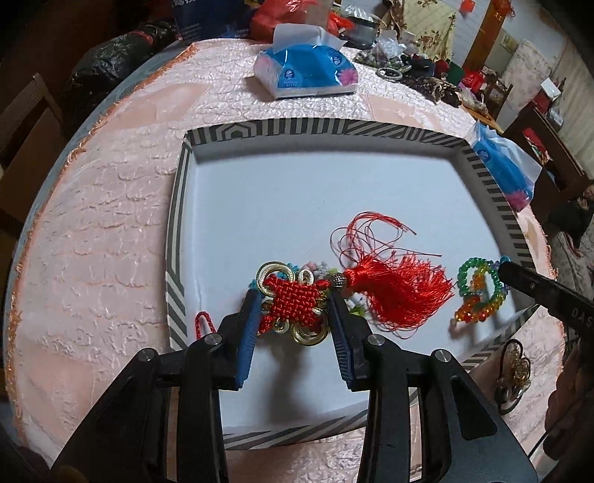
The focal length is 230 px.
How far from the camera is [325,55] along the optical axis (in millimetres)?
238

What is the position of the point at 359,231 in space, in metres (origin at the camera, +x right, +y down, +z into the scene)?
(0.052, -0.009, 0.176)

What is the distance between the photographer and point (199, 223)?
0.543ft

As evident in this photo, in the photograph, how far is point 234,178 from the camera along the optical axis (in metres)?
0.187

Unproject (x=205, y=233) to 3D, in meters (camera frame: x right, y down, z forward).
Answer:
(-0.066, -0.007, 0.162)

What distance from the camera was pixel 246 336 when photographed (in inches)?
3.28

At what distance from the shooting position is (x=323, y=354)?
13.4 cm

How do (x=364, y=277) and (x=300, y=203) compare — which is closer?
(x=364, y=277)

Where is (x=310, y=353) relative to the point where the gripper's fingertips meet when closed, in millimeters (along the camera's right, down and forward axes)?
(11, 36, 3)

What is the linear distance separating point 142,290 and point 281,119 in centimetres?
17.8

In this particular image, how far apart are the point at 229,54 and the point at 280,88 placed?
0.245 meters

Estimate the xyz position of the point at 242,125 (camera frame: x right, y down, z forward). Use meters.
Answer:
(-0.044, -0.101, 0.174)

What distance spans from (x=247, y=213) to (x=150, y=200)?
0.093 meters

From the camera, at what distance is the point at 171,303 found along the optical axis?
0.108 meters

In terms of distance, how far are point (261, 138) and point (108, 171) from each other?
0.177m

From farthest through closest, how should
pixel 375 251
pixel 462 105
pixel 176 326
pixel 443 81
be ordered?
pixel 462 105
pixel 443 81
pixel 375 251
pixel 176 326

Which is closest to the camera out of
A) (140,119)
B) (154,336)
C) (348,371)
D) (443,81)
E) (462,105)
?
(348,371)

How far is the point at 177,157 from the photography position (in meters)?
0.197

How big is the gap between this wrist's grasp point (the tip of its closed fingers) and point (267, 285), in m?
0.018

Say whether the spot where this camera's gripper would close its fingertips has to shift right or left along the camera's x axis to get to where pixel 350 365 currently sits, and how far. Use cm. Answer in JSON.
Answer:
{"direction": "right", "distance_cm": 1.9}

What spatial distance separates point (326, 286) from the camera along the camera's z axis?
12.6 centimetres

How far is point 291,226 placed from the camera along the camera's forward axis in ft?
0.563

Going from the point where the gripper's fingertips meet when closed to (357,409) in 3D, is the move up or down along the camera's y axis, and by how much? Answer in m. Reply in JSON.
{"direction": "down", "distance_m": 0.070}

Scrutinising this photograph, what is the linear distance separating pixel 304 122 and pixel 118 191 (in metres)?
0.192

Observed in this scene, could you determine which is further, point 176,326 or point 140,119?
point 140,119

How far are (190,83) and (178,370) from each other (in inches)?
15.25

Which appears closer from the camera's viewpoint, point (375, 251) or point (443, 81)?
point (375, 251)
